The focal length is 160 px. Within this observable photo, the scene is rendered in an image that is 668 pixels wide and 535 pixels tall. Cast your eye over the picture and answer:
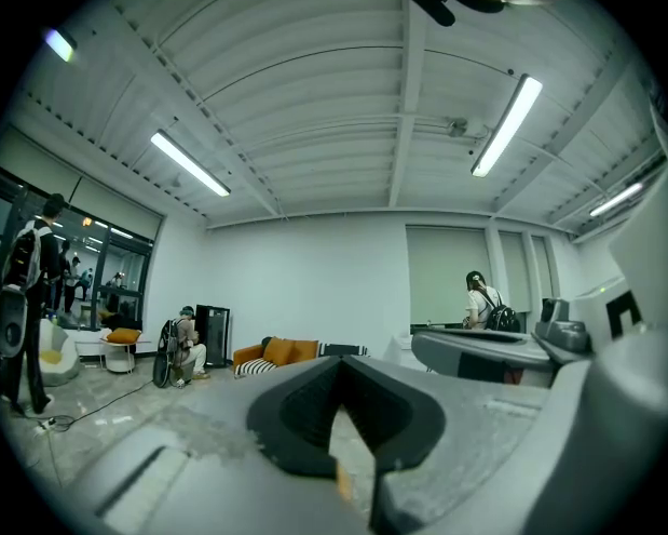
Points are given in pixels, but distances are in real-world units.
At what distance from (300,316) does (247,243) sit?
5.271 ft

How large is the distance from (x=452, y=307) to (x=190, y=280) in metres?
4.492

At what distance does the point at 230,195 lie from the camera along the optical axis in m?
2.238

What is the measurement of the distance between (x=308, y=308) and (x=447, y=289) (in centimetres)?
200.5

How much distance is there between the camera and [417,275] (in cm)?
215.0

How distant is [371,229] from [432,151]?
1.266 meters

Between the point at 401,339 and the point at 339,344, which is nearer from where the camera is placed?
the point at 401,339

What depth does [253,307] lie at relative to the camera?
7.846 feet

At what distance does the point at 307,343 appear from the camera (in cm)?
196.6

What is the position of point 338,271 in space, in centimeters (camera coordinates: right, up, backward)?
(6.1, -6.1, -226.8)

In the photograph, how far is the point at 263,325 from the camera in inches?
90.17

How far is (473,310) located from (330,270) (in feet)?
5.800

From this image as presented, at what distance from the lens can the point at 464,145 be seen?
3.849ft

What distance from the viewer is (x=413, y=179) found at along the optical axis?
1.802m

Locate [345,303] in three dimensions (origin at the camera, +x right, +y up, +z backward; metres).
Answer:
(0.160, -0.480, -2.149)

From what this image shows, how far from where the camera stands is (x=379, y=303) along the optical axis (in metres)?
2.070

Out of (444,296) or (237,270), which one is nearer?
(444,296)

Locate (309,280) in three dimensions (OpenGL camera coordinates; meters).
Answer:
(-0.357, -0.187, -2.321)

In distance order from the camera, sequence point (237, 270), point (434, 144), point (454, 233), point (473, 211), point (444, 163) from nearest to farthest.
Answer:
point (434, 144) < point (444, 163) < point (473, 211) < point (454, 233) < point (237, 270)

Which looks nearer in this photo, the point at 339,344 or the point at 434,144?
the point at 434,144

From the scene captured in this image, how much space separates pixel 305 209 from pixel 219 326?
91.85 inches

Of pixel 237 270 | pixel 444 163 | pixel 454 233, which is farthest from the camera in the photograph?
pixel 237 270

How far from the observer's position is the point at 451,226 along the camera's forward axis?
2.164 metres
